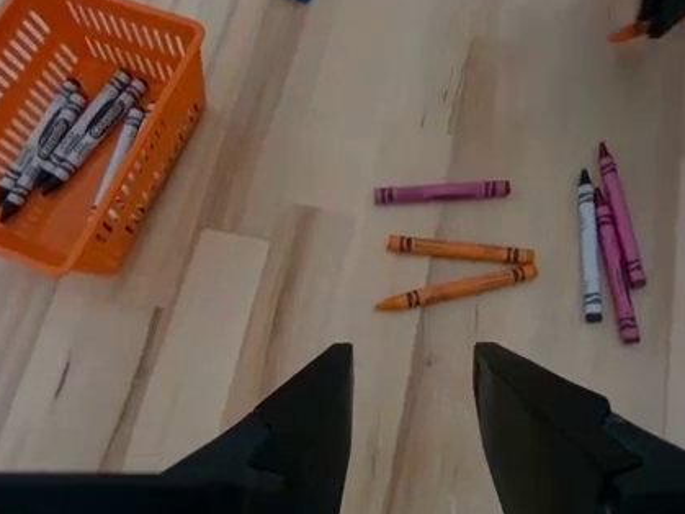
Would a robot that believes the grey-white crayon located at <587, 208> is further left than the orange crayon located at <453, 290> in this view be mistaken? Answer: yes
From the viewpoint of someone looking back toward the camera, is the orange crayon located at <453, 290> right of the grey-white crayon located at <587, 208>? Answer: yes
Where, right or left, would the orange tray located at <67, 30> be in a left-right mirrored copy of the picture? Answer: right
